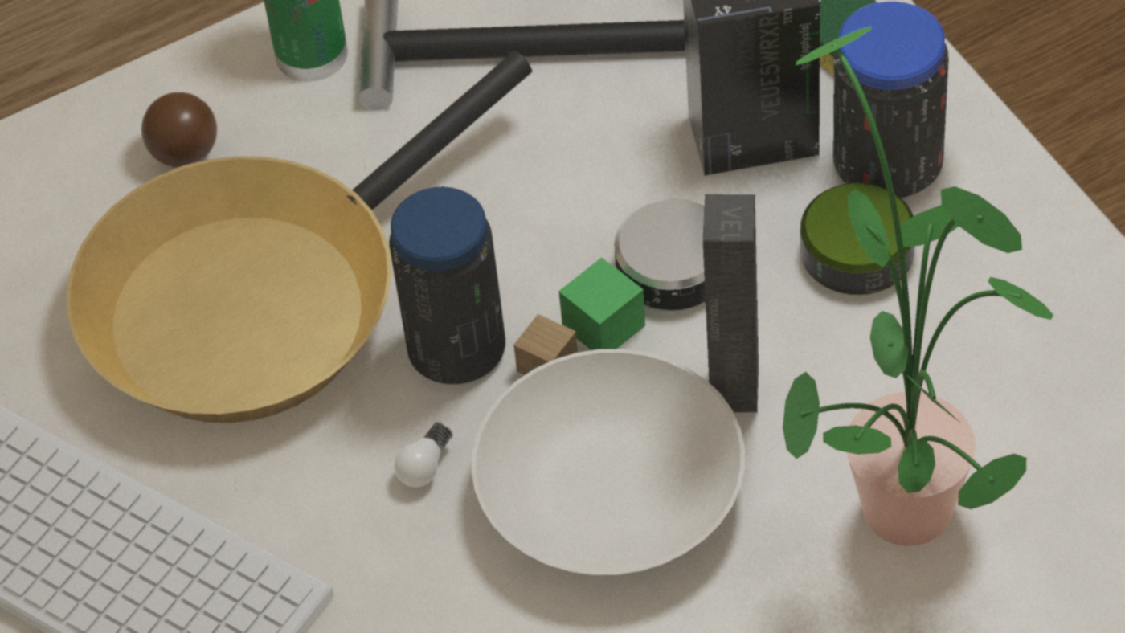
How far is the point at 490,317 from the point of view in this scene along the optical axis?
223.8cm

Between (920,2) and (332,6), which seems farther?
(920,2)

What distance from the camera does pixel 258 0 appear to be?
2779 millimetres

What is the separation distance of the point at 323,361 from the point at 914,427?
45.6 centimetres

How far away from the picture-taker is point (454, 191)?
7.218 feet

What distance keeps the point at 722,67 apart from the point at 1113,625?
0.498 meters

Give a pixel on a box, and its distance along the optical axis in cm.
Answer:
(731,298), 214.5 cm

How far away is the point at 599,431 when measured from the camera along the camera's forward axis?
2.244m

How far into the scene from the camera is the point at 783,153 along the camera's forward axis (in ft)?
7.818

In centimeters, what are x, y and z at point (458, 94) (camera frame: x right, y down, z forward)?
(-8.2, -17.4, 245.4)

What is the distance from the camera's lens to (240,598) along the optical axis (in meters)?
2.164

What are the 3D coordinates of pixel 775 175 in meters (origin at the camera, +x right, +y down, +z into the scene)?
(0.162, -0.107, 2.384)

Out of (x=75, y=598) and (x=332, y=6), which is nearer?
(x=75, y=598)

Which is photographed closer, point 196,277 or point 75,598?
point 75,598

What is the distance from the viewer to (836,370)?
2.269 m

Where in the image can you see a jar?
(447, 285)

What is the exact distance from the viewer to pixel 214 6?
2.756 m

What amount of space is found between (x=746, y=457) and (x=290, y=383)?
0.339 m

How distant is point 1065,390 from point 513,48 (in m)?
0.522
